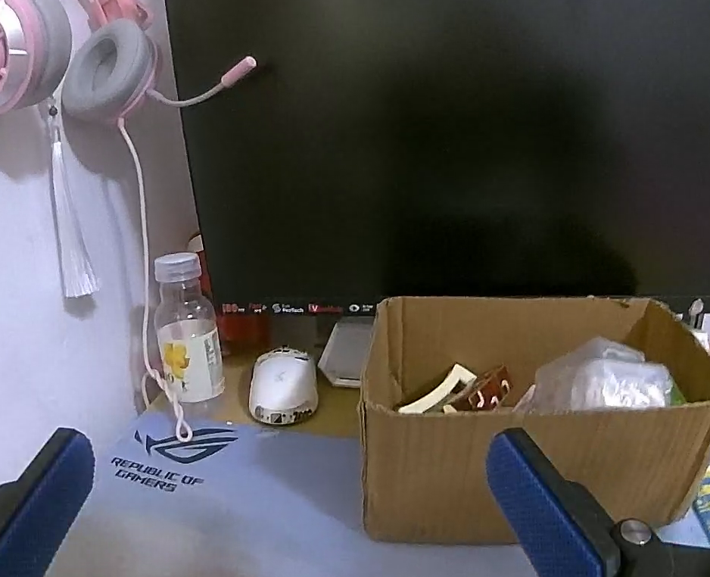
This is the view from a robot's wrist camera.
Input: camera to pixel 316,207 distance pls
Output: 0.353 m.
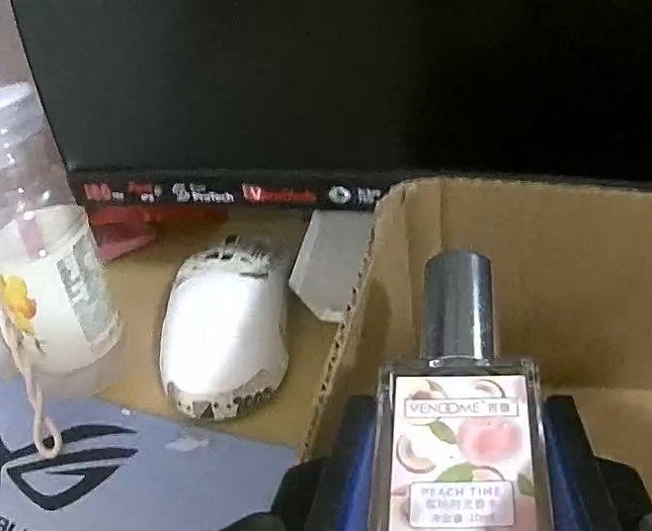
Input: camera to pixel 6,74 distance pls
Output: 0.336 m.
